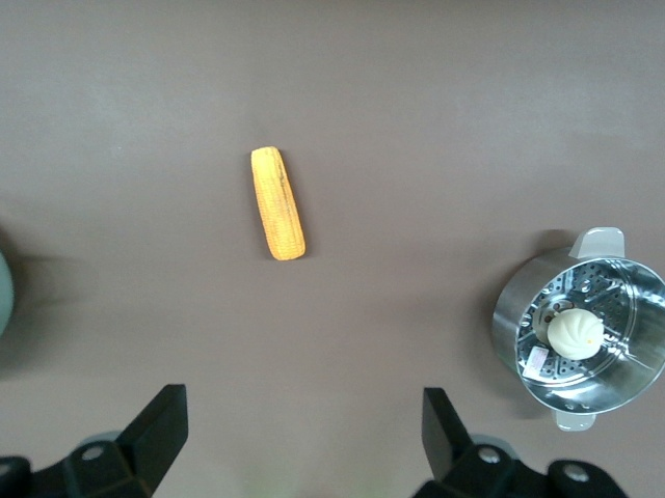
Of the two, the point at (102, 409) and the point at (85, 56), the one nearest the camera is the point at (85, 56).
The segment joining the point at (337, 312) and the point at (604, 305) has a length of 42.2 centimetres.
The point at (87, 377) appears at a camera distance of 60.7 centimetres.
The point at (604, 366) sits 63.0 centimetres from the camera.
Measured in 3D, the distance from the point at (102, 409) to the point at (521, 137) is 75.0 centimetres.
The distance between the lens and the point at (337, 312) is 60.9 centimetres.
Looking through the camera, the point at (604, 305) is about 62.8 centimetres away.
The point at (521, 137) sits 57.0 centimetres from the camera.
